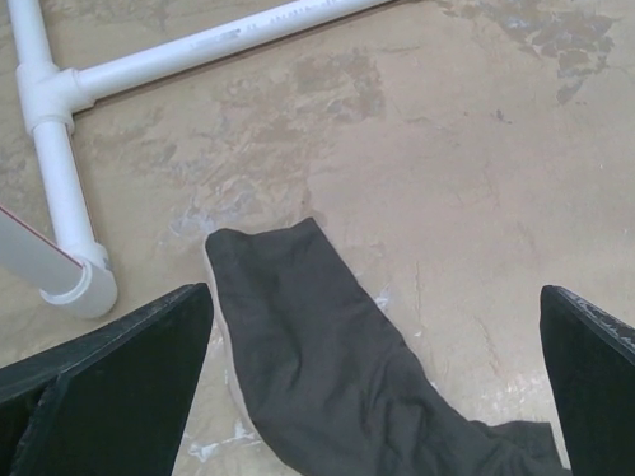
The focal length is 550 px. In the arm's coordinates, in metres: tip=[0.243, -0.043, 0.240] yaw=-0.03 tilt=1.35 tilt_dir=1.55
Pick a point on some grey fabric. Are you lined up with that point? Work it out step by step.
Grey fabric: pixel (354, 419)
Where the gripper would land if it went straight down: (394, 414)
Offset right in the picture ~ -0.023 m
Offset up in the picture ~ -0.004 m
Picture right, in the arm's axes = (cos(yaw), sin(yaw)) = (cos(-0.03), sin(-0.03)) = (1.000, -0.030)
Picture up, in the arm's axes = (-sin(yaw), cos(yaw)) = (0.030, 1.000)
Move = offset right * picture right + offset up * picture up = -0.023 * (1.000, -0.030) + (-0.004) * (0.030, 1.000) = (-0.023, -0.003) m
Target = tip + move = (0.243, -0.043) + (-0.023, -0.003) = (0.220, -0.046) m
Distance to move = sqrt((-0.023)**2 + (-0.003)**2) = 0.023 m
Lined up (within 0.02 m)? 0.023 >= 0.02, so no
